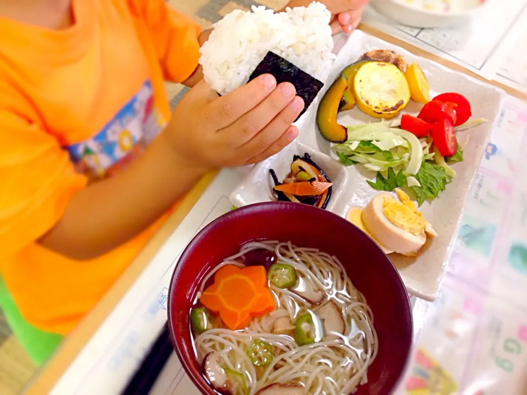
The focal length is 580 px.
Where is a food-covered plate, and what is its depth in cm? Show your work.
Location: (393, 149)
Endpoints: (351, 252), (430, 61)
Size in pixels = sqrt((430 - 351)**2 + (252 - 61)**2) = 207 px
Physical size ~ 14.8 cm
Depth = focal length * physical size / size in pixels = 580 * 14.8 / 207 = 41.5 cm
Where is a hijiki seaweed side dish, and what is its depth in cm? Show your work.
Location: (303, 183)
Endpoints: (270, 175), (331, 190)
Size in pixels = sqrt((331 - 270)**2 + (190 - 175)**2) = 63 px
Physical size ~ 4.1 cm
Depth = focal length * physical size / size in pixels = 580 * 4.1 / 63 = 37.7 cm
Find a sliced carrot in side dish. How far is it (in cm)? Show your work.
Location: (239, 295)
Endpoints: (201, 303), (268, 289)
Size in pixels = sqrt((268 - 201)**2 + (303 - 289)**2) = 68 px
Physical size ~ 3.6 cm
Depth = focal length * physical size / size in pixels = 580 * 3.6 / 68 = 30.7 cm
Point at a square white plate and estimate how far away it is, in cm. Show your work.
Location: (355, 179)
Endpoints: (254, 166), (476, 168)
Size in pixels = sqrt((476 - 254)**2 + (168 - 166)**2) = 222 px
Physical size ~ 15.6 cm
Depth = focal length * physical size / size in pixels = 580 * 15.6 / 222 = 40.8 cm
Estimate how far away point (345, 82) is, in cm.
42.9
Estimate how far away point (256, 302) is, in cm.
30.5
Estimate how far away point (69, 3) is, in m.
0.35
